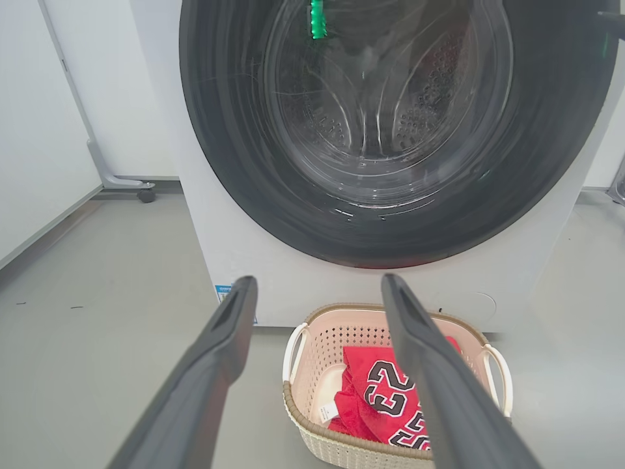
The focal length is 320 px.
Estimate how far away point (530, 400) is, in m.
0.54
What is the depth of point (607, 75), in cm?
30.8
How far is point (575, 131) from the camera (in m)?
0.34
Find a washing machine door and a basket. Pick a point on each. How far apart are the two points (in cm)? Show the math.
Washing machine door: at (548, 130), depth ≈ 35.2 cm
Basket: at (315, 365), depth ≈ 55.0 cm
Offset in the image plane ≈ 42.1 cm
Depth offset = 55.0 − 35.2 = 19.8 cm
Total distance = √(offset in the image plane² + depth offset²) = √(42.1² + 19.8²) = 46.5 cm
